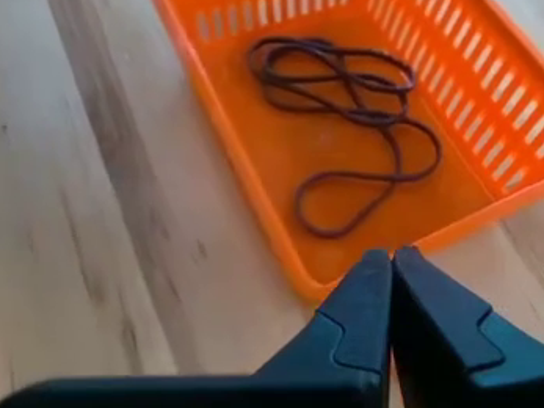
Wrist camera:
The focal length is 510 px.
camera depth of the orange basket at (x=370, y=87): 21.7 cm
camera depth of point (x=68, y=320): 18.1 cm
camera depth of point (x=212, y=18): 22.1 cm
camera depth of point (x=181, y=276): 18.7 cm
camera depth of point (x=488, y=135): 19.4 cm
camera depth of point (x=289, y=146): 20.9 cm
